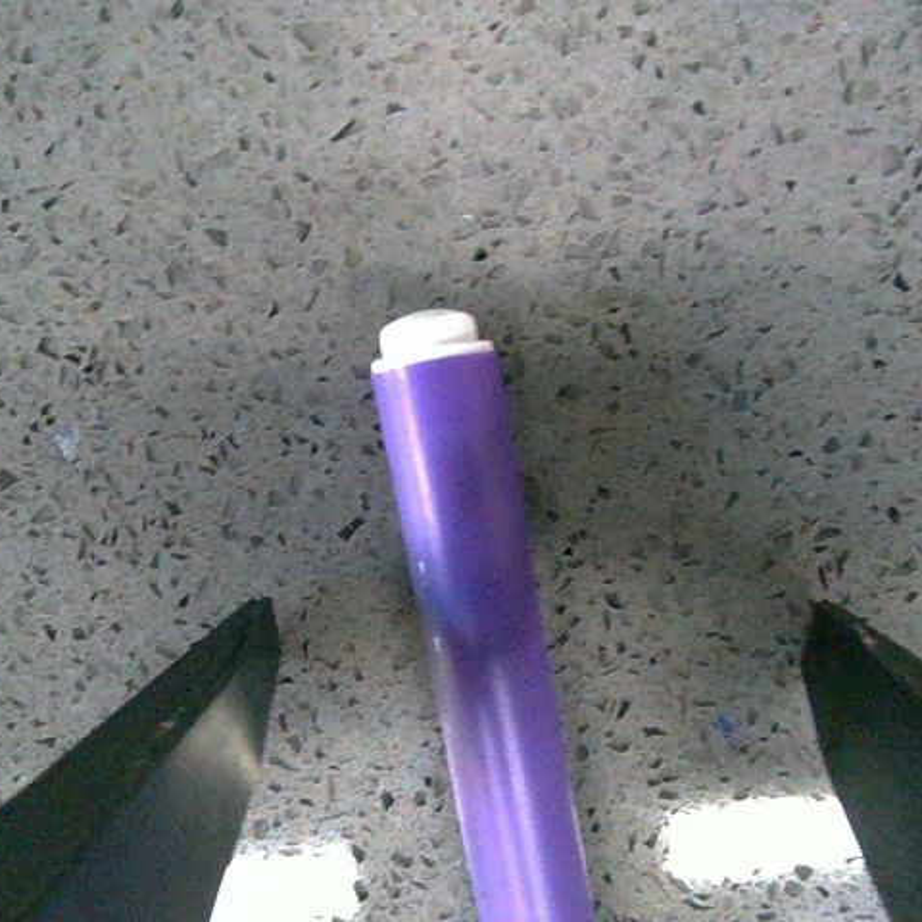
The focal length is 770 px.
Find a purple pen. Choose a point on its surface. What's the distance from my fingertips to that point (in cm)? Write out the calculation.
Where the fingertips would meet: at (529, 633), depth ≈ 10.2 cm
Purple pen: at (483, 655), depth ≈ 9.3 cm
Ahead = object depth − fingertip depth = 9.3 − 10.2 = -0.9 cm
Right of the fingertips ≈ -0.6 cm
Down from the fingertips ≈ 0.1 cm
Total distance = √(ahead² + right² + down²) = √((-0.9)² + (-0.6)² + 0.1²) = 1.1 cm
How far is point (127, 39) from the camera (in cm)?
10.0
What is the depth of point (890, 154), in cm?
9.7
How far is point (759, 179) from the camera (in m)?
0.098
